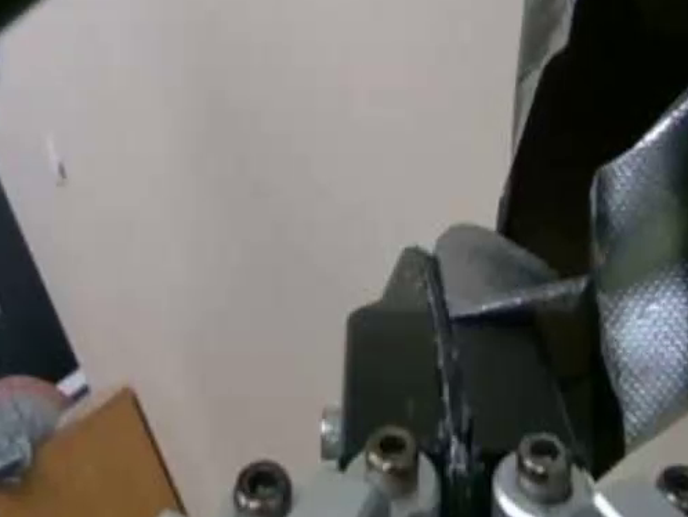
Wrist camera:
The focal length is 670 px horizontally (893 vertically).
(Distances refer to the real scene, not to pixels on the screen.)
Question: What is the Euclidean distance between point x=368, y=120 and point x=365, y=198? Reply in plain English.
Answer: The 3D distance between point x=368, y=120 and point x=365, y=198 comes to 6.0 cm.

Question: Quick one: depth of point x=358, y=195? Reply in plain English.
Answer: Point x=358, y=195 is at a depth of 60.2 cm.

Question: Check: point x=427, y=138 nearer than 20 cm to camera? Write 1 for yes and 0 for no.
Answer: 0

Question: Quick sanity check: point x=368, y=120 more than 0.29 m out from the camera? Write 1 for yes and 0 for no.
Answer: 1

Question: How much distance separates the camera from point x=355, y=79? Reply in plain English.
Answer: Point x=355, y=79 appears at a camera distance of 55.0 cm.

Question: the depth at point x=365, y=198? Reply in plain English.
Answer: The camera sees point x=365, y=198 at a depth of 59.6 cm.

